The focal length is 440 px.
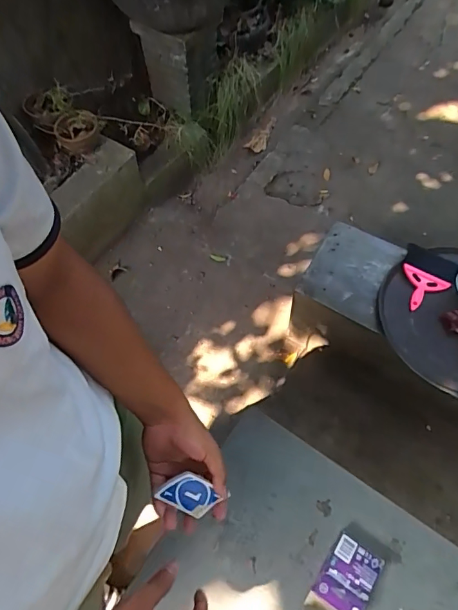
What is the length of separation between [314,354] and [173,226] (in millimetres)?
784

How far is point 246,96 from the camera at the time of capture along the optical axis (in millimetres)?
1932

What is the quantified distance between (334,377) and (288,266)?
1.568 ft

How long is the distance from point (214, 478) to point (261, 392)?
3.138 feet

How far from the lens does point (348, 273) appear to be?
1.296 meters

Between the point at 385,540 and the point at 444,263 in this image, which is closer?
the point at 385,540

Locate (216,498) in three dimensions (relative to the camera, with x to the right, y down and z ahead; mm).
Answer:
(-16, 243, 578)

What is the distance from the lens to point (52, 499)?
0.337m

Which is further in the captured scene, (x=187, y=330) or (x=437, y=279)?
(x=187, y=330)

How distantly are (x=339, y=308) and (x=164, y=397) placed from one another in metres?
0.825

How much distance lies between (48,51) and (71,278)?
141.6 centimetres

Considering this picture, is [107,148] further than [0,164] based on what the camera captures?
Yes

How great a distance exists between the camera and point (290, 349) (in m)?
1.569

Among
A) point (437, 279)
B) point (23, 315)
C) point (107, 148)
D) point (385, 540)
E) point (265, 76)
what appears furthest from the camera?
point (265, 76)

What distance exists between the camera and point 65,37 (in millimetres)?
1453

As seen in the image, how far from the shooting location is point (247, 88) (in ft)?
6.138

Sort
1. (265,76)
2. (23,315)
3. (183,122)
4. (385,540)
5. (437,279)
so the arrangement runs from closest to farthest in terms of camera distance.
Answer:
(23,315)
(385,540)
(437,279)
(183,122)
(265,76)

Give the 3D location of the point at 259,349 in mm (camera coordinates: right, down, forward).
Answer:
(107, 155, 1583)

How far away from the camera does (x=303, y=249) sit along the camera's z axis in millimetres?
1799

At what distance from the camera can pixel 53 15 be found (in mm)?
1401

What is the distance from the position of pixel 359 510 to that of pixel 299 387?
0.760m

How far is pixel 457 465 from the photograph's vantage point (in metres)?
1.370

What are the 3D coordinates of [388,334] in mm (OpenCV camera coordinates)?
(425, 75, 1191)
